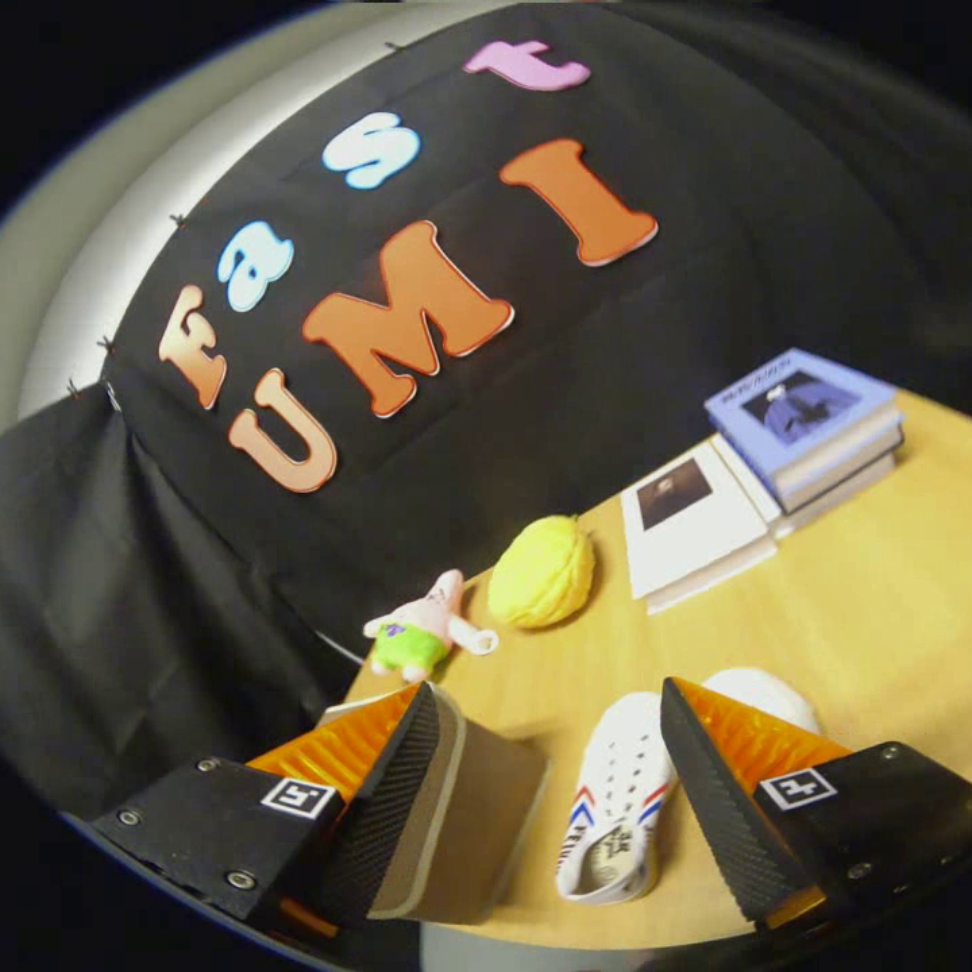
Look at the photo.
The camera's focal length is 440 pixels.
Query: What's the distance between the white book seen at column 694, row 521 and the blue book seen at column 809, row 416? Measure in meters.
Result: Roughly 0.190 meters.
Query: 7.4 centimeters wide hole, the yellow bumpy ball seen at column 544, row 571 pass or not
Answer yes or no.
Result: No.
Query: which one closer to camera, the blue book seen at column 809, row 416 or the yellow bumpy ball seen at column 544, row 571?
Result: The blue book, it seems.
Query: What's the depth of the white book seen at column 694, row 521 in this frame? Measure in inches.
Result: It's about 19.4 inches away.
